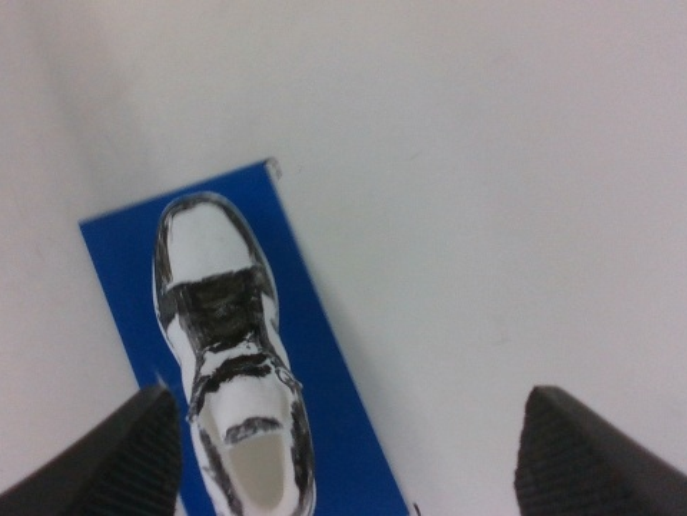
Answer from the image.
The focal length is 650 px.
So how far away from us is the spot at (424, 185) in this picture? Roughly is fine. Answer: About 14 inches.
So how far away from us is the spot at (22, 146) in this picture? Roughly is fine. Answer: About 12 inches.
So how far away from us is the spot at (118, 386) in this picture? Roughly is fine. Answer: About 12 inches.
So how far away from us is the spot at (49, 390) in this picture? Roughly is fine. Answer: About 11 inches.
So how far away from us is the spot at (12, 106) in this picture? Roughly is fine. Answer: About 13 inches.
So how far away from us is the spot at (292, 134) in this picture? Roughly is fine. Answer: About 14 inches.
